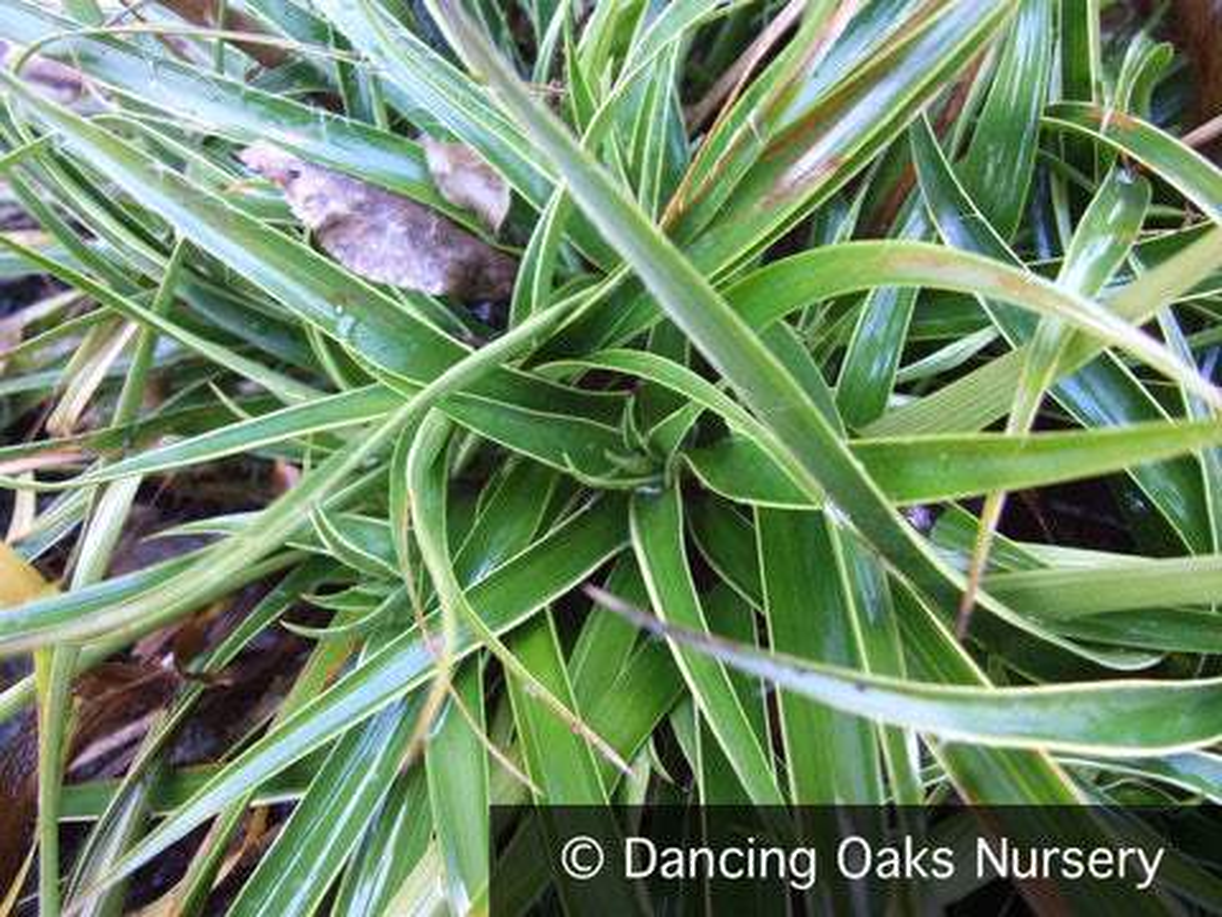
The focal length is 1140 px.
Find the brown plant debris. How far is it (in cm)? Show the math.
Position in the image: (385, 230)
Endpoints: (238, 156), (510, 294)
Apparent size = √((510 - 238)² + (294 - 156)²) = 305 px
True size ≈ 6.0 cm
Distance from the camera = focal length · true size / apparent size = 1140 · 6.0 / 305 = 22.4 cm
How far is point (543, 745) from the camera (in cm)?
18.9
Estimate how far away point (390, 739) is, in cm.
20.0
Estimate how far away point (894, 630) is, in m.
0.170
